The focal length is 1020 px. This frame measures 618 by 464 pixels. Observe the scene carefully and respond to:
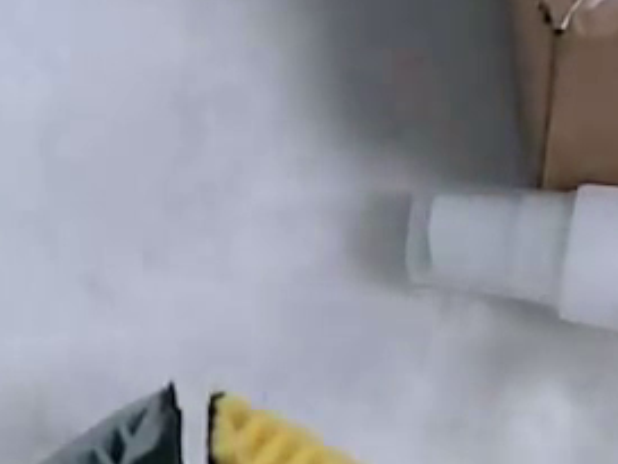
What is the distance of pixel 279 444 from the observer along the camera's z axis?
118 mm

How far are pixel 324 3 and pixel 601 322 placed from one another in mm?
78

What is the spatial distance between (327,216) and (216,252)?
2.0 cm

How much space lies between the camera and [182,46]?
19.2 cm

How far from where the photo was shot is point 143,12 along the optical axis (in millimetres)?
196

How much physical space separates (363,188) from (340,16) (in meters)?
0.035

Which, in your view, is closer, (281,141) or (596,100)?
(596,100)

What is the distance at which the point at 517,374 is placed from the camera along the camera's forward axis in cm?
16.1

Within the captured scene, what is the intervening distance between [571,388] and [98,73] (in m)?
0.102

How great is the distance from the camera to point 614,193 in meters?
0.158

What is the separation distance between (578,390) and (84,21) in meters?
0.114

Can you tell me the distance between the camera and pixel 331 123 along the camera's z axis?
0.181m

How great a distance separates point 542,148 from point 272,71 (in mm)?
55

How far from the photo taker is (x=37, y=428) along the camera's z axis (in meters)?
0.167

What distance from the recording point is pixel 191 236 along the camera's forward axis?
0.580 ft

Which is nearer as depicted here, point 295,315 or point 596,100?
point 596,100

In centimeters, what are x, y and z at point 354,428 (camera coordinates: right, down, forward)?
(0.7, 3.1, 16.1)

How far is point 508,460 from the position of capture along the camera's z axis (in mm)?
156

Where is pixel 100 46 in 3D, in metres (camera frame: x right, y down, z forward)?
(-0.040, -0.036, 0.194)

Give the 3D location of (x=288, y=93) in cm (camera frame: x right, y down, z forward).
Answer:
(-0.4, -2.5, 18.5)
